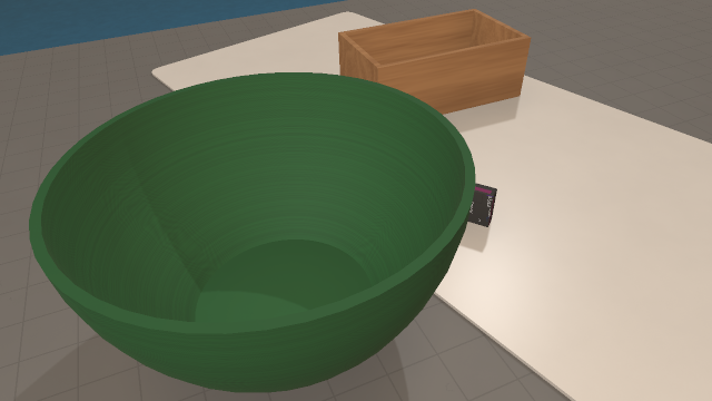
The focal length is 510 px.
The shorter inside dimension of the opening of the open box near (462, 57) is 8.8 centimetres.
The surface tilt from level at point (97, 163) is 84°.
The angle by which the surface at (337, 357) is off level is 75°.
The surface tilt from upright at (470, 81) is 0°.
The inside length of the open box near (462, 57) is 15.4 centimetres.
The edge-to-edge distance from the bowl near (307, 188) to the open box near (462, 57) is 12.8 centimetres.
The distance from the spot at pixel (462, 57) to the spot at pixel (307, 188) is 22.2 centimetres.
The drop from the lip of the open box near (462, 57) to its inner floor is 5.7 centimetres.
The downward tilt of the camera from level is 38°.
